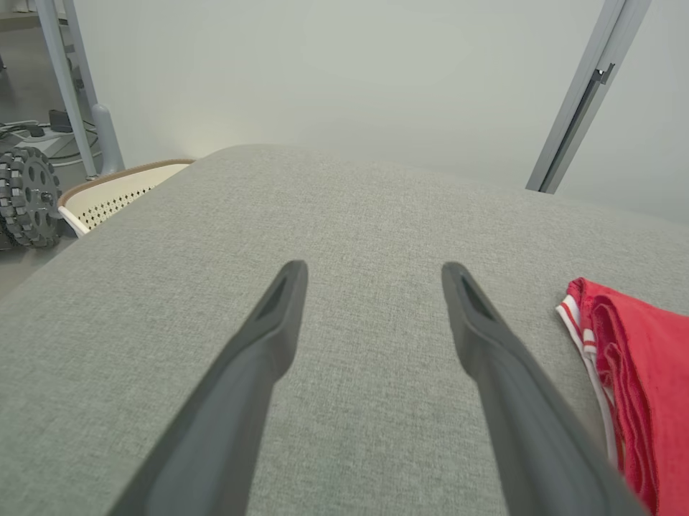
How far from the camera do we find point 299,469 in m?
0.17

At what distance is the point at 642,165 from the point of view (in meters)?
0.62

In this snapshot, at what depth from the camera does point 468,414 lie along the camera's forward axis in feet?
0.61

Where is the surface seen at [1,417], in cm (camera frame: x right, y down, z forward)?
(-16.8, 7.8, 18.4)

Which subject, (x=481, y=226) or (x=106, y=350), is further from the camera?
(x=481, y=226)

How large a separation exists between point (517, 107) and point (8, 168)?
1.00m

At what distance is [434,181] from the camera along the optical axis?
0.41 metres

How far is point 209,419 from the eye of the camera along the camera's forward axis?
0.06 m

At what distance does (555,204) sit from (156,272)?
1.349ft

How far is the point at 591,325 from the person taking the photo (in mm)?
211

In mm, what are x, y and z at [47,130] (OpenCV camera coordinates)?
(-1010, -437, 1260)

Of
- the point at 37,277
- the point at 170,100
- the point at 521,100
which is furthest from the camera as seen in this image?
the point at 170,100

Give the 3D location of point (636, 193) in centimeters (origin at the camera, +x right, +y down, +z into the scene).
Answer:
(60.7, -13.5, 65.5)

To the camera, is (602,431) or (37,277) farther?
(37,277)

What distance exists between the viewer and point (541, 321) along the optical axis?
0.23 m

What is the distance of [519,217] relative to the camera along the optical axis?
35.0cm

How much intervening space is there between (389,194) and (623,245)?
0.798 ft

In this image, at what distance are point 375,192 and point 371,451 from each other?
10.29 inches

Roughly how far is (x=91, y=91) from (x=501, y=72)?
0.92 meters

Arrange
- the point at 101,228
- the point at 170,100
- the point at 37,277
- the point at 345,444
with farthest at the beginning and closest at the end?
1. the point at 170,100
2. the point at 101,228
3. the point at 37,277
4. the point at 345,444

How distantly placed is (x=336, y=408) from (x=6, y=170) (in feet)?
2.92

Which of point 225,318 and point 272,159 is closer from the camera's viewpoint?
point 225,318

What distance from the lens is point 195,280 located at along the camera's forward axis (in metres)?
0.26
